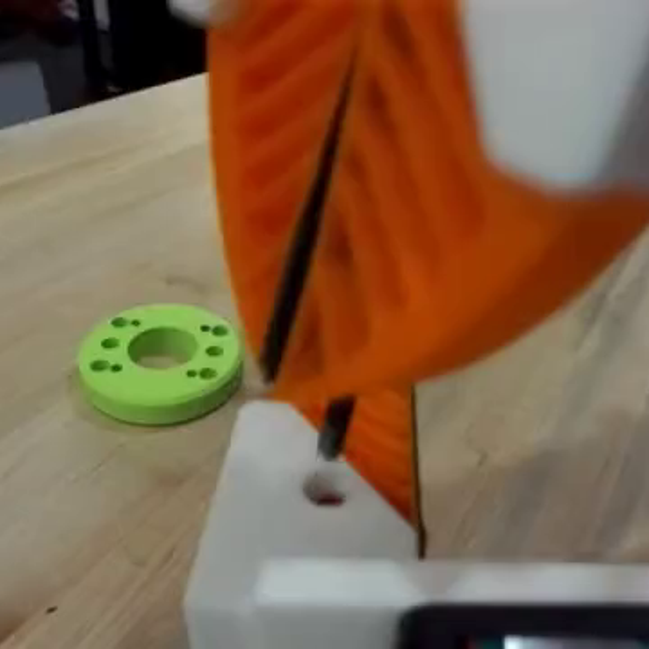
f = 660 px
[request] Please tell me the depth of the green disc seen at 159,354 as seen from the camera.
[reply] 0.394 meters
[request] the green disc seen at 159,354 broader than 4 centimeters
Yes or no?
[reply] yes
